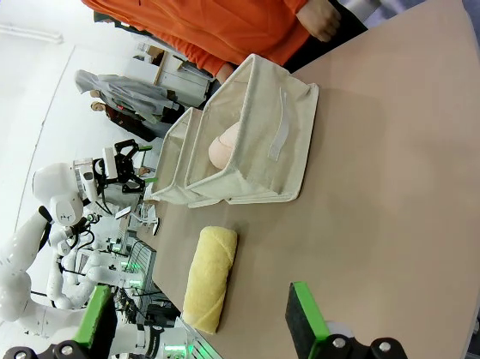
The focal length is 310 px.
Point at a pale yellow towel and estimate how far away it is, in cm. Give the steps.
Pixel: (209, 278)
Endpoints: (196, 329), (221, 227)
Size in pixels = sqrt((221 - 196)^2 + (329 - 227)^2) = 105 px
True size ≈ 21.5 cm
Depth = focal length * true size / size in pixels = 310 * 21.5 / 105 = 63.5 cm
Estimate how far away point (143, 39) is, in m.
2.259
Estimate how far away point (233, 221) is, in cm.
69.1
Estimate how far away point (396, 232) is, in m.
0.299
